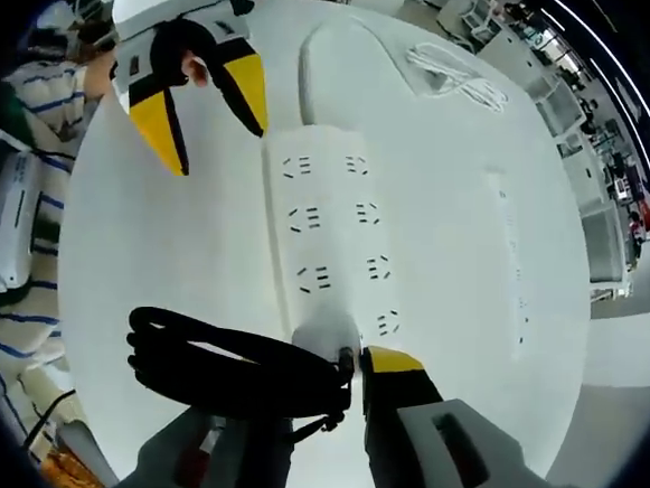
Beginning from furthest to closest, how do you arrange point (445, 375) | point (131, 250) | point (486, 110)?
point (486, 110)
point (445, 375)
point (131, 250)

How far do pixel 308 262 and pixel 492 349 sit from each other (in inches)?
10.57

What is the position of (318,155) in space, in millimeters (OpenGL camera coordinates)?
(-6, 73, -185)

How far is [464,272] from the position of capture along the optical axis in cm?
23.5

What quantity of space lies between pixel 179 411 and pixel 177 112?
11.98 inches

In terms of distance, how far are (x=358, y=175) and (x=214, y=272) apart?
0.478 feet

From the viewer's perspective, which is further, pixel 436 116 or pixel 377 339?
pixel 436 116

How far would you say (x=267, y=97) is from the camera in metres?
0.22

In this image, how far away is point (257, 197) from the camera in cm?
19.9

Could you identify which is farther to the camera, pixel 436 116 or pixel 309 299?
pixel 436 116

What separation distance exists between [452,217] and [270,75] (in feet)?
0.91

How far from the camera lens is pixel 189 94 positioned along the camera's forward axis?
0.20 m

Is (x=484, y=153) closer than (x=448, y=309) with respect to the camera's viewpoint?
No

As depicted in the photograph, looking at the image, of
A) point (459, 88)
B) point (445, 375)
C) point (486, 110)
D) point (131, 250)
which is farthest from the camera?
point (486, 110)

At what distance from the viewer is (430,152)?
0.26 metres

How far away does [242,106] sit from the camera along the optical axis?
9.7 cm

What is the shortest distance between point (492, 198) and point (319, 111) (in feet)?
0.86

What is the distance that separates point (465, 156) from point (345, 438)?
0.38 metres

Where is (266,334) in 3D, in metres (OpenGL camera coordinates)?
(-0.048, -0.074, -0.180)

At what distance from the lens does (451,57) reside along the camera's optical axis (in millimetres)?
278

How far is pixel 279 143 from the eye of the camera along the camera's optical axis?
0.619 feet

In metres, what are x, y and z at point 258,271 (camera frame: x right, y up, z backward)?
(-0.054, -0.022, -0.188)

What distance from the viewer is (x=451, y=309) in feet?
0.73
